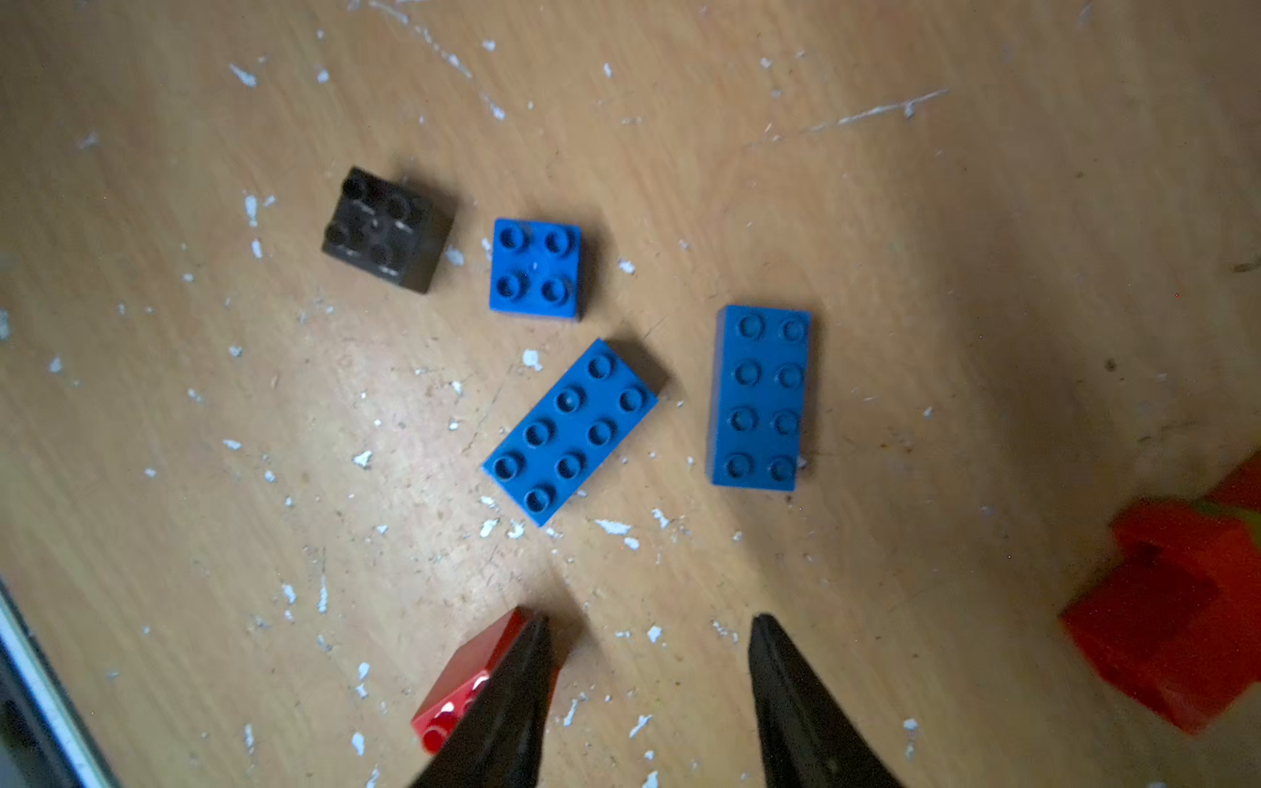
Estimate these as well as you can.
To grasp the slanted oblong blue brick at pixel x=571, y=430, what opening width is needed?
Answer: 3.1 centimeters
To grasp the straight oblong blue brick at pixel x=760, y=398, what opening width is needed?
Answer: 3.4 centimeters
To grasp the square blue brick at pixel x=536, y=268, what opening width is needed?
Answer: 3.3 centimeters
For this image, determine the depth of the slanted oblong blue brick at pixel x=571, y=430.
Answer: 16.3 centimeters
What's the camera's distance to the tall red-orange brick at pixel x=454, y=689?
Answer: 14.7 centimeters
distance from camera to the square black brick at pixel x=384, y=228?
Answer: 15.9 centimeters
